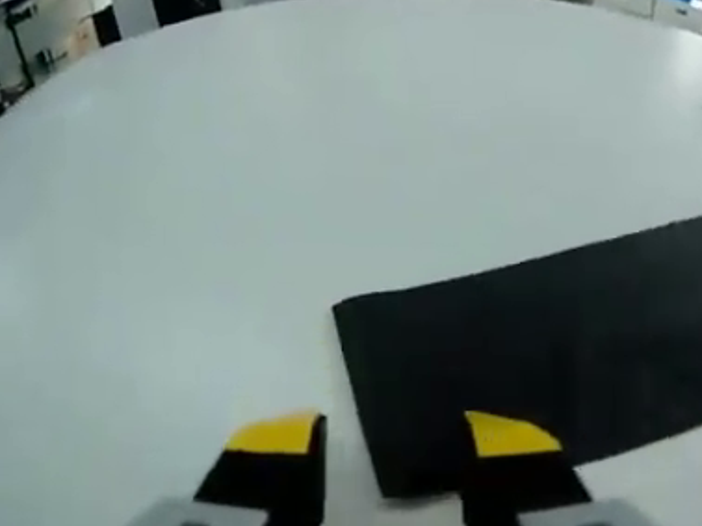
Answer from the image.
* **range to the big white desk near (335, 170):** 25.2 centimeters.
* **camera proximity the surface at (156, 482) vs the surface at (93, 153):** The surface at (156, 482).
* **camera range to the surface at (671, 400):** 11.4 centimeters.
